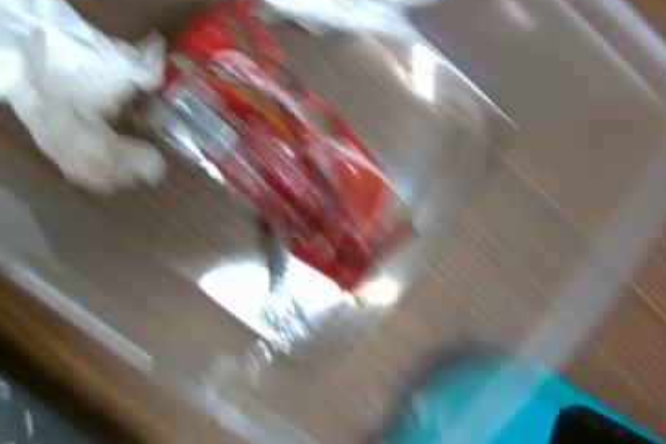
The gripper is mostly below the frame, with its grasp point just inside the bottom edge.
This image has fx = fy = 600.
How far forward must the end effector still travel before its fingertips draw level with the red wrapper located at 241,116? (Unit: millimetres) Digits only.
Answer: 174
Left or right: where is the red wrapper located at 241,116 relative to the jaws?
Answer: left
